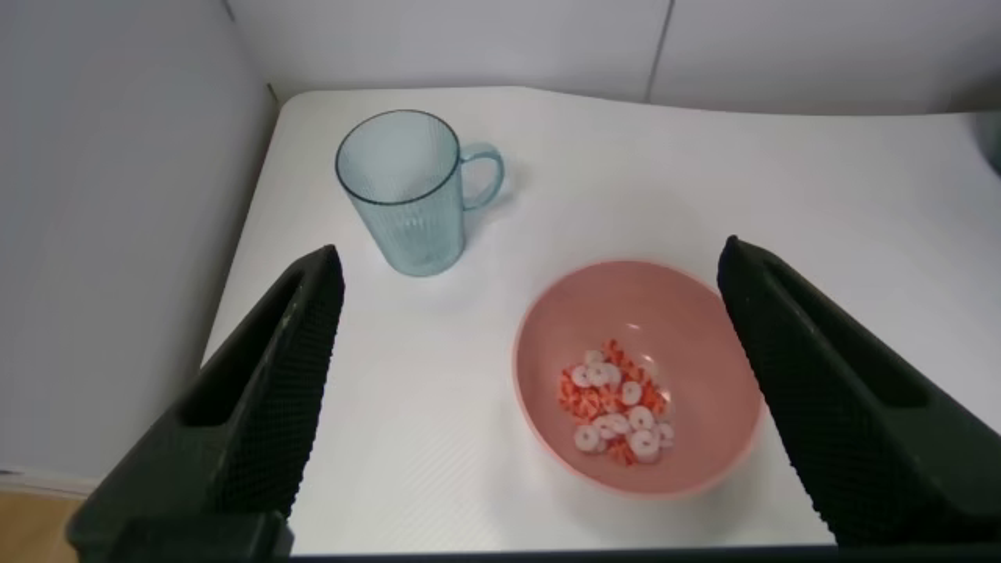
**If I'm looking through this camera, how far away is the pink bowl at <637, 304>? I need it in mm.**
357 mm.

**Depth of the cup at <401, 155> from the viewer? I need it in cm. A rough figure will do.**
39 cm.

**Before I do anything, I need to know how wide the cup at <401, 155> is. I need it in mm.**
99 mm.

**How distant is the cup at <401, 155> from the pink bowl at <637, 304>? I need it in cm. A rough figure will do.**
21 cm.

